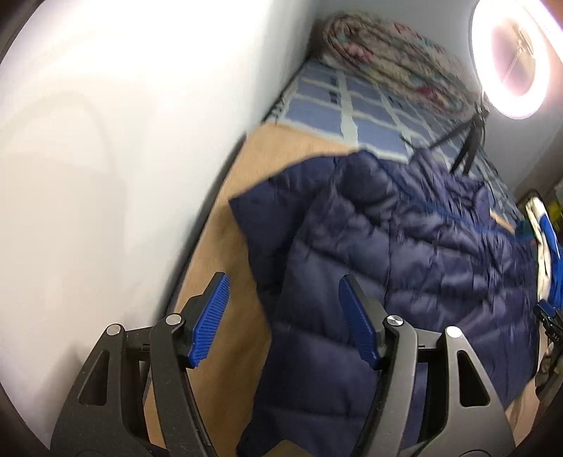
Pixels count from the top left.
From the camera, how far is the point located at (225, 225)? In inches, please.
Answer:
8 inches.
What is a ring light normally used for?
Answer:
Lighting a subject evenly
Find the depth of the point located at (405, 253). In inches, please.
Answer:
8 inches.
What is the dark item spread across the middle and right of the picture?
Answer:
A dark blue piece of fabric
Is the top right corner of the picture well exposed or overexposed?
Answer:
Overexposed in part
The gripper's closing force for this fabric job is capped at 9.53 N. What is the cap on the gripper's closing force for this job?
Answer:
The closing force is capped at 9.53 N.
